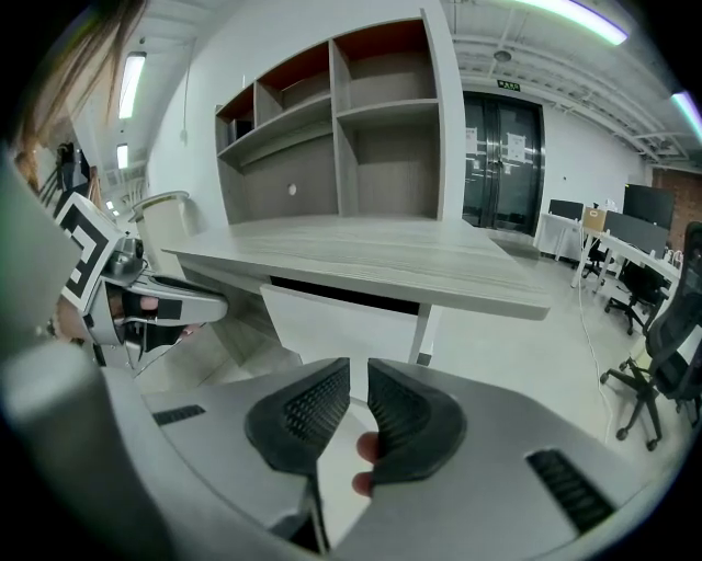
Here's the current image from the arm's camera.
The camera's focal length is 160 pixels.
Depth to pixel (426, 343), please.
0.698 metres
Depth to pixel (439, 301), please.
0.095 metres
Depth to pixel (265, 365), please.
0.777 metres
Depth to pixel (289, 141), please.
0.486 metres
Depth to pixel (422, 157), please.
0.384 metres
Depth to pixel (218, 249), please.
0.236 metres
